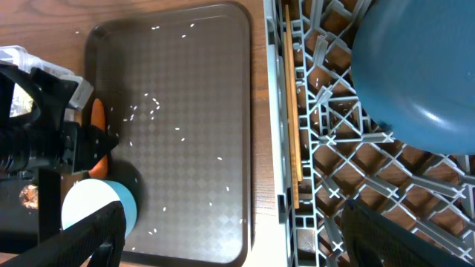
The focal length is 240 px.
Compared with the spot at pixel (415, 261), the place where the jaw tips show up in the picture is higher.
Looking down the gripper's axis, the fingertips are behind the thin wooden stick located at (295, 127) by 219 mm.
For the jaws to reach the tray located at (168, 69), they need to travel 111 mm left, 1 mm up and 330 mm forward.
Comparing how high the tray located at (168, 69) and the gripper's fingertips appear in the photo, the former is higher.
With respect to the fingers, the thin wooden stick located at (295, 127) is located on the right.
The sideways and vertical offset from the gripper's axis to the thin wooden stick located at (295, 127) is 78 mm right and 54 mm down.
